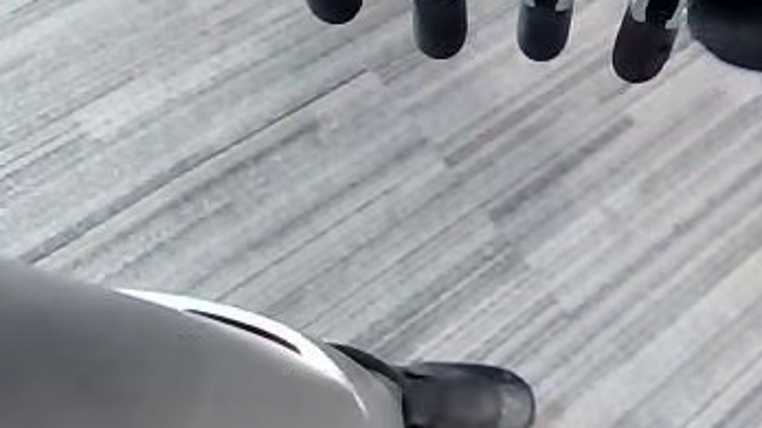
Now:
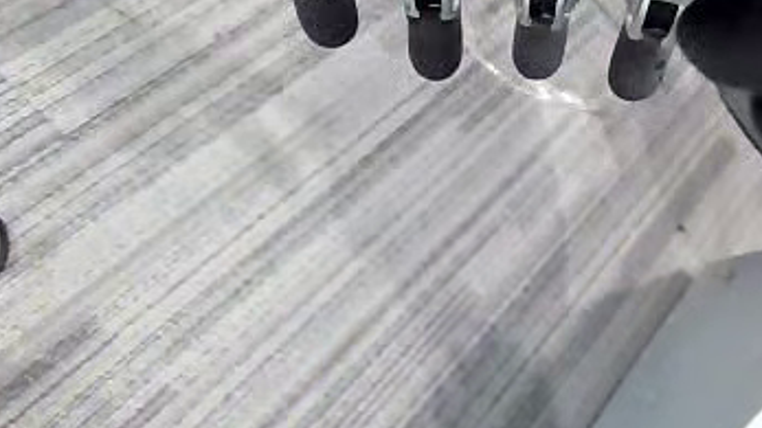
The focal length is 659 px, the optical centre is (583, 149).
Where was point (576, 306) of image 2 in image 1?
out of view
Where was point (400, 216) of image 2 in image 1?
out of view
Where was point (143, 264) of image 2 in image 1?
out of view
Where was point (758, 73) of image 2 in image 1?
on the gripper
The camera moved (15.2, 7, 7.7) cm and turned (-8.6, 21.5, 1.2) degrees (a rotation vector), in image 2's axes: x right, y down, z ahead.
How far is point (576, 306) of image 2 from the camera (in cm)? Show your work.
Match in image 1: out of view, so can't triangulate
Depth by eye ≈ 63.4 cm
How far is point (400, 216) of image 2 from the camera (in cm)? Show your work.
Match in image 1: out of view, so can't triangulate
Depth by eye ≈ 57.9 cm
